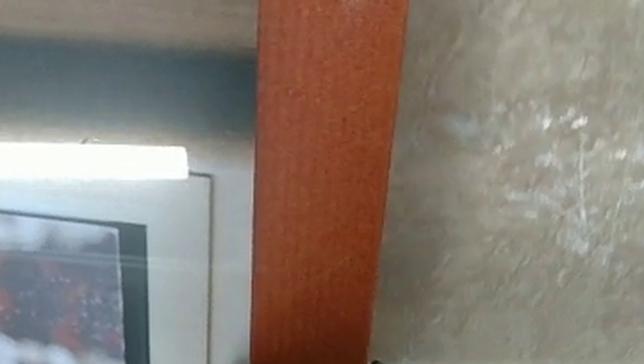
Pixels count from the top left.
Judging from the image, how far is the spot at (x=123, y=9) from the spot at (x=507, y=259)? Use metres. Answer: 0.080 m.
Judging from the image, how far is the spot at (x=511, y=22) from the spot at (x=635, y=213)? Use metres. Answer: 0.042 m.
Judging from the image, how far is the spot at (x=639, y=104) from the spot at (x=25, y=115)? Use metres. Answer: 0.103 m.
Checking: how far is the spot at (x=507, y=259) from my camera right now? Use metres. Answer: 0.143 m.
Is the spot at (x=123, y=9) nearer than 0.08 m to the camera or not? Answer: No.
